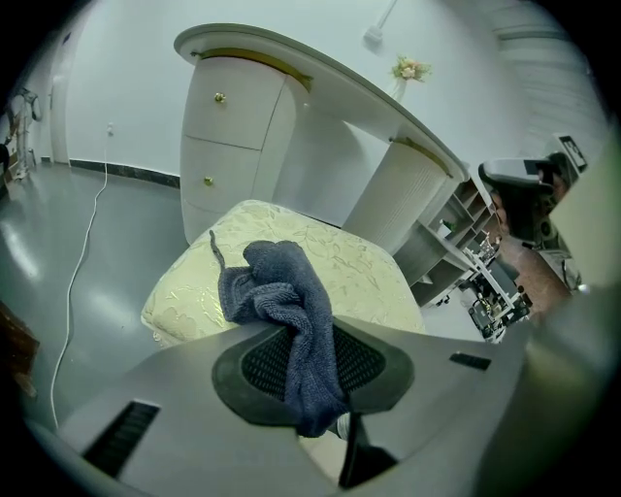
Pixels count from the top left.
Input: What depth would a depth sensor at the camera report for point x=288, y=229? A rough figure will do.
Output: approximately 0.21m
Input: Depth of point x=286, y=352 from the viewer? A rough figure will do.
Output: approximately 0.09m
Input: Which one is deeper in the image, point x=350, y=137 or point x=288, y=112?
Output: point x=350, y=137
